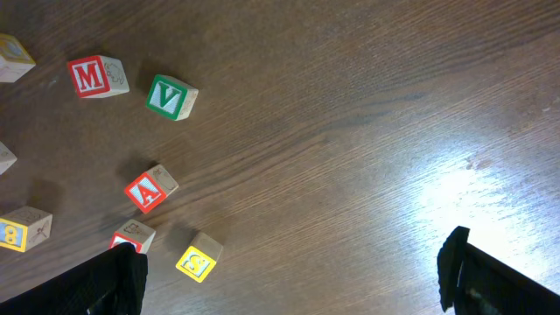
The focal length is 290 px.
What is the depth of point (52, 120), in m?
0.279
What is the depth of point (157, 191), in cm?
25.9
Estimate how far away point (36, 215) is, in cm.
29.1
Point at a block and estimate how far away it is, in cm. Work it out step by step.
Position in the image: (26, 223)
Opposite edges: (26, 206), (26, 250)
Span in the image = 250 - 206 = 44 px
Physical span: about 4.6 cm
Distance = focal length * physical span / span in the image = 290 * 4.6 / 44 = 30.3 cm
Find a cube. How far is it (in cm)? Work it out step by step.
Position in the image: (98, 75)
Opposite edges: (93, 56), (103, 97)
Span in the image = sqrt((103 - 93)^2 + (97 - 56)^2) = 42 px
Physical span: about 3.4 cm
Distance = focal length * physical span / span in the image = 290 * 3.4 / 42 = 23.5 cm
